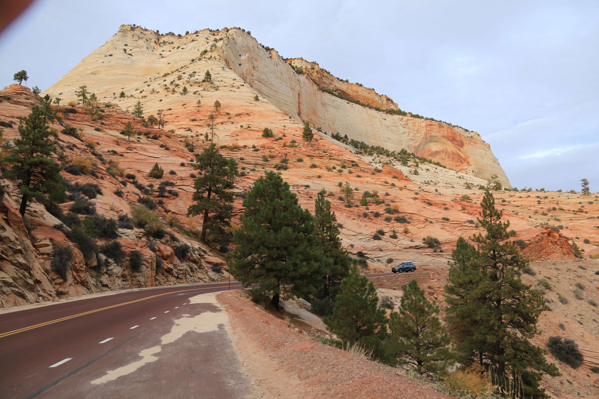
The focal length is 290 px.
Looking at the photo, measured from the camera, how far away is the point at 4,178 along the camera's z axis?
1781 centimetres

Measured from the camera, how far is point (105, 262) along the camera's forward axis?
18.0 metres

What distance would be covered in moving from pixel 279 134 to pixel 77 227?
1589 inches

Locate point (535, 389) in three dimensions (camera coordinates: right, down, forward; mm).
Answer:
(10226, 8267, 12648)

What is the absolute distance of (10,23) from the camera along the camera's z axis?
175 inches

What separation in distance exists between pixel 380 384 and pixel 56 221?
20408 millimetres

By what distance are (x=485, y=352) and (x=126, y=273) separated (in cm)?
2155

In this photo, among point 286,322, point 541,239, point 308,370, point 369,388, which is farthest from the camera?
point 541,239

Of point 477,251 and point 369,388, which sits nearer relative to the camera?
point 369,388

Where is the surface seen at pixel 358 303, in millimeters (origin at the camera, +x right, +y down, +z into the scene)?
(2577, 4588, 12805)

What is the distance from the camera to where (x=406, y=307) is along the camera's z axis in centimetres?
1311

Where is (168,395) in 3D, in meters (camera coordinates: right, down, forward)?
(-2.03, 3.06, 4.54)

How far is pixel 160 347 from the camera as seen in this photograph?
694 centimetres

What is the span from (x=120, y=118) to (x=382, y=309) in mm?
49409

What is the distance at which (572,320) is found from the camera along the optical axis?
22.7 metres

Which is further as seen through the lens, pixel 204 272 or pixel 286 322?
pixel 204 272

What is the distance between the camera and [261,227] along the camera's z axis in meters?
15.5

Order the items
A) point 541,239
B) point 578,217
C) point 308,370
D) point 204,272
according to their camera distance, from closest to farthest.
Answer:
point 308,370, point 204,272, point 541,239, point 578,217

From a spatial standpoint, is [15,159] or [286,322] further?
[15,159]

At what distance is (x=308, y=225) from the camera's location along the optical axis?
16.1m

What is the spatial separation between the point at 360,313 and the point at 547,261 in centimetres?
2972

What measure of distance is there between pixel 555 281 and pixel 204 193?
37.8 metres

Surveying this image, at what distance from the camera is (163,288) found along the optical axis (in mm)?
20188
